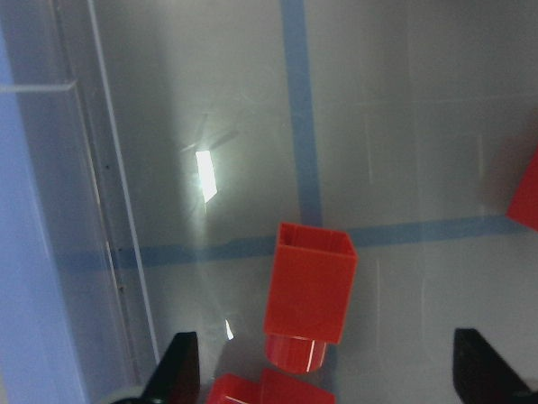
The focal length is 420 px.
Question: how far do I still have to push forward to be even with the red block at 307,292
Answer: 0.6 centimeters

